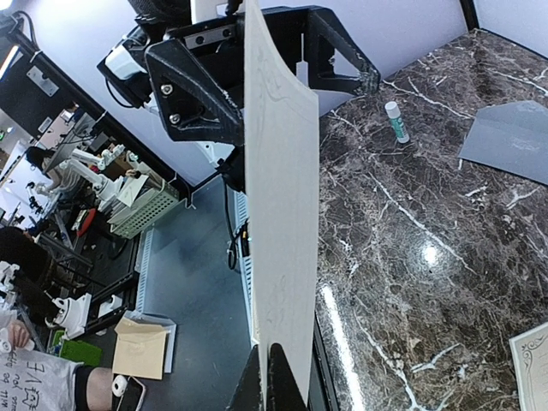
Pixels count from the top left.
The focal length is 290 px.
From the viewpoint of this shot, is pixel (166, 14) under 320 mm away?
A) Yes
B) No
A
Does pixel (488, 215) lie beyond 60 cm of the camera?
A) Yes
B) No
B
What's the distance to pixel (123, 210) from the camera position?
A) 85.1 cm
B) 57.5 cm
A
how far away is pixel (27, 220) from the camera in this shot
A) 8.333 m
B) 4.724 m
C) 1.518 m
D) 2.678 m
D
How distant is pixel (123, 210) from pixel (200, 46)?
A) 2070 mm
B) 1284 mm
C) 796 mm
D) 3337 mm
C
